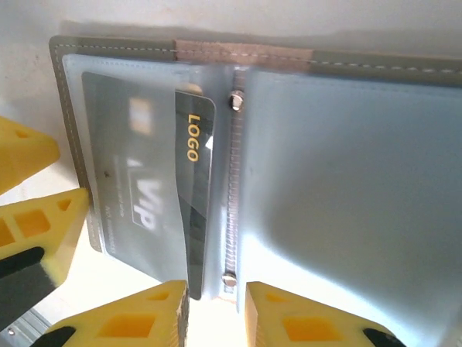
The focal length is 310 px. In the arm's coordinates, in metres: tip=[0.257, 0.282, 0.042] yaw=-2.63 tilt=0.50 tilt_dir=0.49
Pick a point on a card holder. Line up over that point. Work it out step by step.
Card holder: pixel (113, 46)
Where the gripper would land: (245, 255)
Gap right in the image: about -0.059 m
Gap up in the image: about 0.069 m
Image right, in the arm's axes = (cos(yaw), sin(yaw)) = (cos(-2.63), sin(-2.63)) = (-0.872, -0.490)
Image up, in the arm's axes = (-sin(yaw), cos(yaw)) = (0.490, -0.872)
Move = gap right * image right + gap up * image up = -0.059 * (-0.872, -0.490) + 0.069 * (0.490, -0.872) = (0.085, -0.031) m
Goal = tip + move = (0.257, 0.282) + (0.085, -0.031) = (0.342, 0.251) m
Length of the move = sqrt(0.085^2 + (-0.031)^2) = 0.090 m
Lined up to begin with (within 0.02 m)? 0.090 >= 0.02, so no
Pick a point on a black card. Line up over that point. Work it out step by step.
Black card: pixel (196, 154)
Where the gripper would land: (245, 255)
Gap right in the image: about -0.017 m
Gap up in the image: about 0.038 m
Image right, in the arm's axes = (cos(yaw), sin(yaw)) = (cos(-2.63), sin(-2.63)) = (-0.872, -0.490)
Image up, in the arm's axes = (-sin(yaw), cos(yaw)) = (0.490, -0.872)
Move = gap right * image right + gap up * image up = -0.017 * (-0.872, -0.490) + 0.038 * (0.490, -0.872) = (0.033, -0.025) m
Goal = tip + move = (0.257, 0.282) + (0.033, -0.025) = (0.290, 0.257) m
Length of the move = sqrt(0.033^2 + (-0.025)^2) = 0.041 m
Lined up to begin with (within 0.02 m)? 0.041 >= 0.02, so no
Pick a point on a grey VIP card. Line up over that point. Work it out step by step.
Grey VIP card: pixel (134, 200)
Where the gripper would land: (245, 255)
Gap right in the image: about -0.047 m
Gap up in the image: about 0.012 m
Image right, in the arm's axes = (cos(yaw), sin(yaw)) = (cos(-2.63), sin(-2.63)) = (-0.872, -0.490)
Image up, in the arm's axes = (-sin(yaw), cos(yaw)) = (0.490, -0.872)
Move = gap right * image right + gap up * image up = -0.047 * (-0.872, -0.490) + 0.012 * (0.490, -0.872) = (0.047, 0.013) m
Goal = tip + move = (0.257, 0.282) + (0.047, 0.013) = (0.304, 0.295) m
Length of the move = sqrt(0.047^2 + 0.013^2) = 0.049 m
Lined up to begin with (within 0.02 m)? 0.049 >= 0.02, so no
